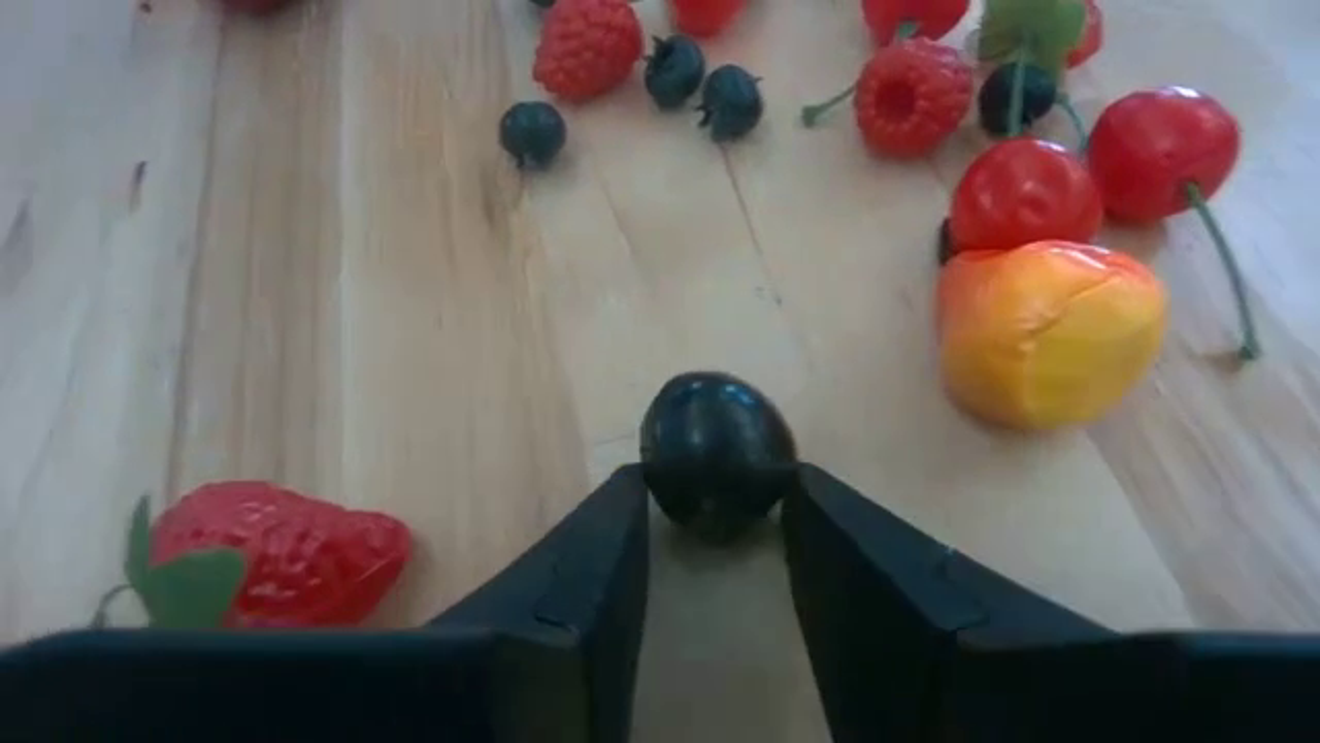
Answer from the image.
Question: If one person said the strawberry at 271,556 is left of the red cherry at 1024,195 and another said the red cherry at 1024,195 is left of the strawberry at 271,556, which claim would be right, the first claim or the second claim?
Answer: the first claim

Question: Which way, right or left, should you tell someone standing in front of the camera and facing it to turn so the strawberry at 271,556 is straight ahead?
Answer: right

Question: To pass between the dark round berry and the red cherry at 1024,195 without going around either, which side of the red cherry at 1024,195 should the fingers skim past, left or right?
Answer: left

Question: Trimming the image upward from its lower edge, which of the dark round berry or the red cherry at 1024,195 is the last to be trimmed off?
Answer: the red cherry

